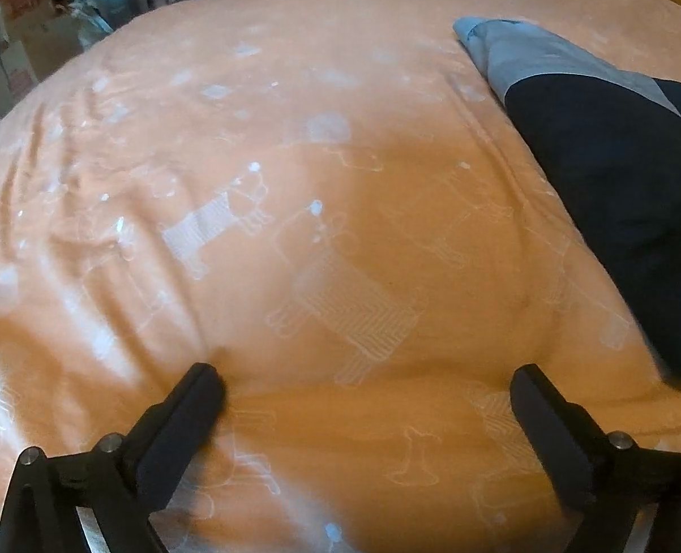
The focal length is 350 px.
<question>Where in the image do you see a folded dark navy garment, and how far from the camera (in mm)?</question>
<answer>(648, 209), 108 mm</answer>
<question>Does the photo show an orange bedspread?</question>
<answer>Yes.</answer>
